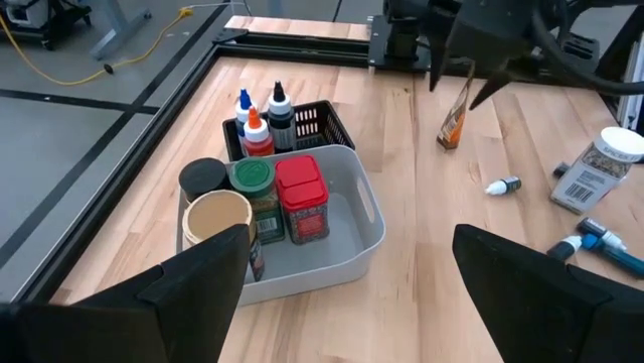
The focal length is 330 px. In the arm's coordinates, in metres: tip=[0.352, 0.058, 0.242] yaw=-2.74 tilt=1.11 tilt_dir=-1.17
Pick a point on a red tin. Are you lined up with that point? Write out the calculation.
Red tin: at (301, 197)
Going straight down, the gripper lands: below the image
Gap right in the image ≈ -0.035 m
Gap up in the image ≈ 0.155 m
Image right, in the arm's axes = (cos(yaw), sin(yaw)) = (cos(-2.74), sin(-2.74)) = (-0.920, -0.391)
Image up, in the arm's axes = (-sin(yaw), cos(yaw)) = (0.391, -0.920)
Move = gap right · image right + gap up · image up = -0.035 · (-0.920, -0.391) + 0.155 · (0.391, -0.920) = (0.093, -0.129) m
Target = tip + move = (0.352, 0.058) + (0.093, -0.129) = (0.445, -0.071) m
Length of the move = √(0.093² + (-0.129)²) = 0.159 m
Lined up (within 0.02 m)? 0.159 ≥ 0.02, so no
